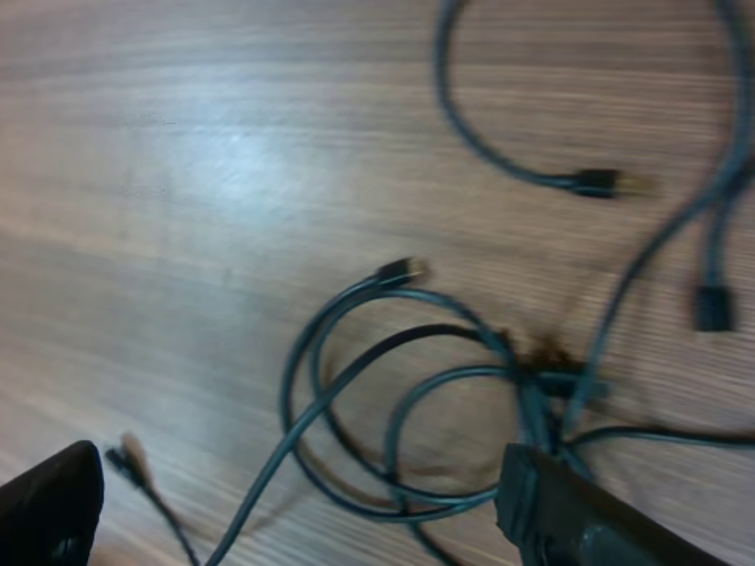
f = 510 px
* **the small plug at column 405, row 269 z-depth:** 30.5 centimetres
* **end effector lateral offset to the small plug at column 405, row 269:** right 5.7 centimetres
